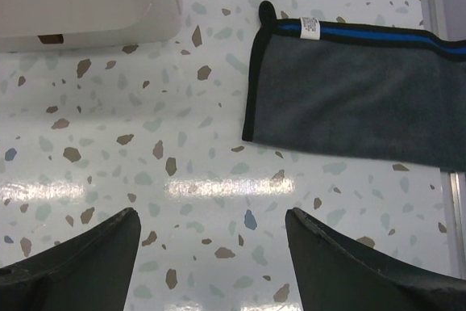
Euclidean distance, fingertips → the dark pouch seen at x=353, y=91 (millimetres)?
Answer:
272 millimeters.
